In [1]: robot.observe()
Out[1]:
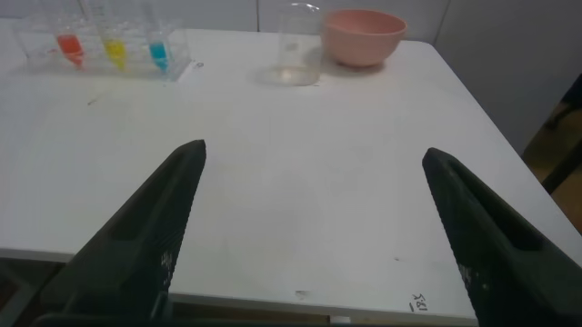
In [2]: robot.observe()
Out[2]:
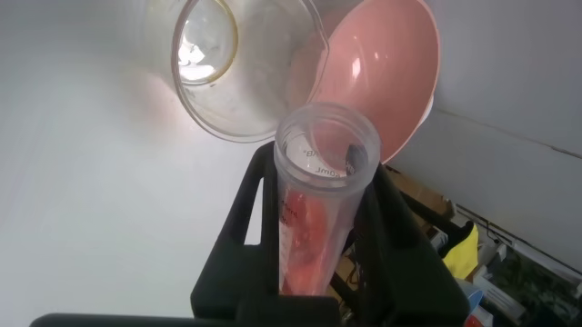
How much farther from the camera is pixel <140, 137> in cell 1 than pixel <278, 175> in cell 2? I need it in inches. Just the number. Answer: 10.5
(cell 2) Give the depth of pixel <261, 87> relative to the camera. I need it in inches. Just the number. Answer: 10.3
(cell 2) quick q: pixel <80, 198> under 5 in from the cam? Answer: no
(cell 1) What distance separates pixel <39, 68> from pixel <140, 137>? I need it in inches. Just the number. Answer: 12.3
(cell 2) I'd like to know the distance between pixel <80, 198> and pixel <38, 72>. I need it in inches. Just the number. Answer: 3.6
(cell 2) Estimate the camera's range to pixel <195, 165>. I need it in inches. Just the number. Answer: 10.3
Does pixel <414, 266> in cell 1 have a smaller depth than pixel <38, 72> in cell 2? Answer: no
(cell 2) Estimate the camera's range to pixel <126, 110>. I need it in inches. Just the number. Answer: 8.3
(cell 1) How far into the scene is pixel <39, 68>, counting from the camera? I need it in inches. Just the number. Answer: 20.0
